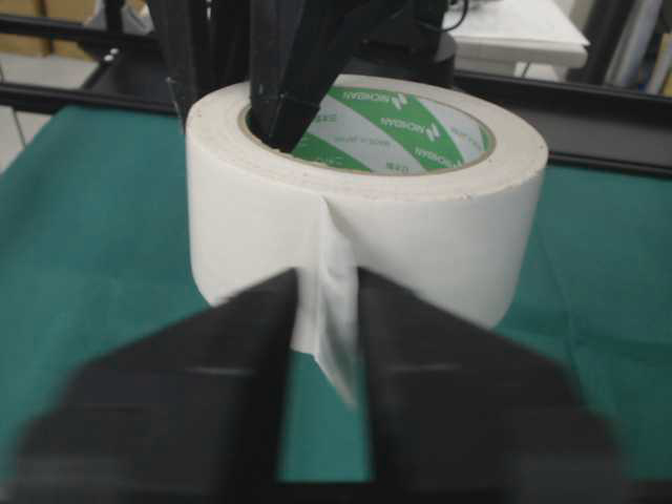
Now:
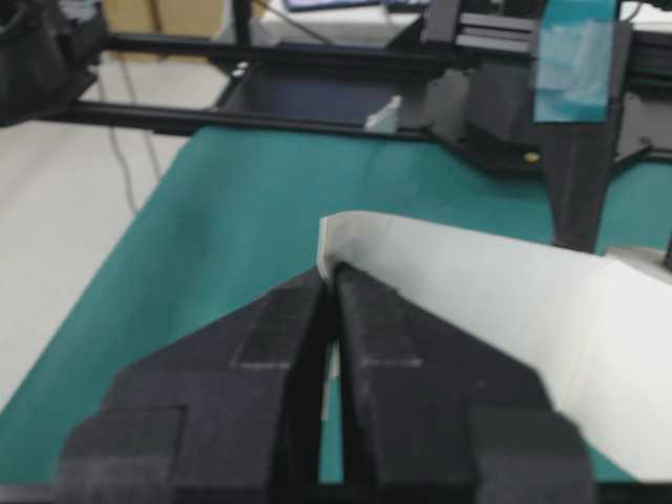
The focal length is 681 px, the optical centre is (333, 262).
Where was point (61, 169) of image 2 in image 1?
out of view
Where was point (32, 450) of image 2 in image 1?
out of view
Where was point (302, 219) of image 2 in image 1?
[161, 191]
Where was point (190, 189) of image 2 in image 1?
[52, 161]
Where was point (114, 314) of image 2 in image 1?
out of view
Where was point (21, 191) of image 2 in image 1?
out of view
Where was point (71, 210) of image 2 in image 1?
out of view
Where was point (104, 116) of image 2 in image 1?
out of view
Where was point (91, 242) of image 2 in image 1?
out of view
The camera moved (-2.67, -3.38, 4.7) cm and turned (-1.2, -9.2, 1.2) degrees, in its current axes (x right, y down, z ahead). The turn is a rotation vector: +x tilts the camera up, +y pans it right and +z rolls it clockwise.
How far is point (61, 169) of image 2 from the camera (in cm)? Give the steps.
Match in image 1: out of view, so can't triangulate
Depth ≈ 181.6 cm
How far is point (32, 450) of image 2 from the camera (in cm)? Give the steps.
Match in image 1: out of view, so can't triangulate
Depth ≈ 36.1 cm
